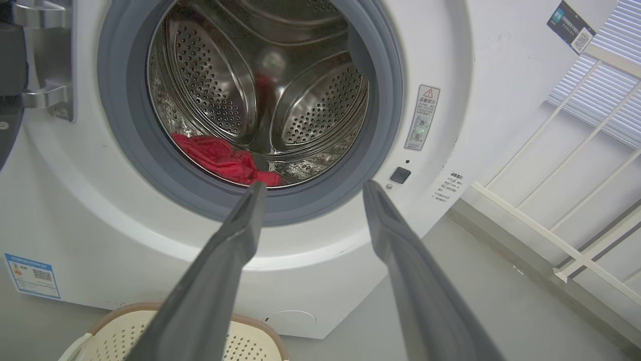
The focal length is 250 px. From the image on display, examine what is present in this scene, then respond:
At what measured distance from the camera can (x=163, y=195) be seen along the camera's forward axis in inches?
13.23

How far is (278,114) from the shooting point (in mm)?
684

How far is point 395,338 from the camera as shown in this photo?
0.683 meters

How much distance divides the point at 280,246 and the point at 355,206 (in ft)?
0.469

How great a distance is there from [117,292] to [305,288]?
32.4 centimetres

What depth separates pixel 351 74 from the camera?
64.9cm

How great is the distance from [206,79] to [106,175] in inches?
15.92

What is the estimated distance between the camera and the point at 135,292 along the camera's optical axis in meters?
0.412

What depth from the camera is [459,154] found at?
1.036 ft

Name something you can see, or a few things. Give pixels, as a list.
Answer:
- white railing (580, 205)

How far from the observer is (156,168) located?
0.313 metres

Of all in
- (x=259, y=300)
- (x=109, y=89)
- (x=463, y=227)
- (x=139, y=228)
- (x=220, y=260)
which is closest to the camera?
(x=220, y=260)

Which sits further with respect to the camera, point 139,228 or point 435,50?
point 139,228

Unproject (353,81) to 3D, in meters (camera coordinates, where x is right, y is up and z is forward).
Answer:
(0.094, 0.245, 0.661)

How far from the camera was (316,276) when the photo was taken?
0.428 m

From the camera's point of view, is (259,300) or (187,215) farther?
(259,300)

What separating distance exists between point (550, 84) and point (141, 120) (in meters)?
0.499

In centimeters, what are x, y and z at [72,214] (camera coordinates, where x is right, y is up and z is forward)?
(-32.8, -5.6, 31.5)
